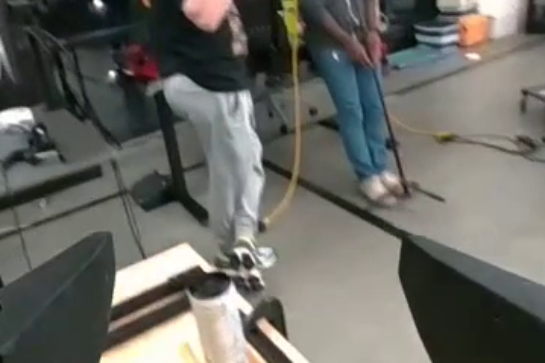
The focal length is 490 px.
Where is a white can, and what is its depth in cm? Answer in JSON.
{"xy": [211, 295], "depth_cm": 59.4}
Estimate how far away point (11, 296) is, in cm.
7.3
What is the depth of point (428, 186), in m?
2.68
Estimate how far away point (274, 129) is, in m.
3.71
